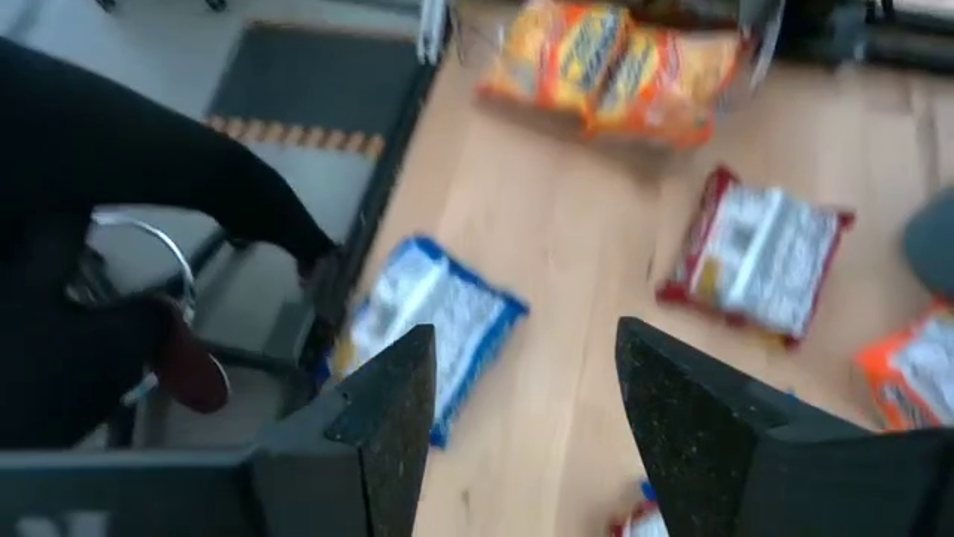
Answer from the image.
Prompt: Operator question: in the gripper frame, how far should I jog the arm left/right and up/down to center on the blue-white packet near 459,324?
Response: left by 2.3 cm and down by 10.5 cm

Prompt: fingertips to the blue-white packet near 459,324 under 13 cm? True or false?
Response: false

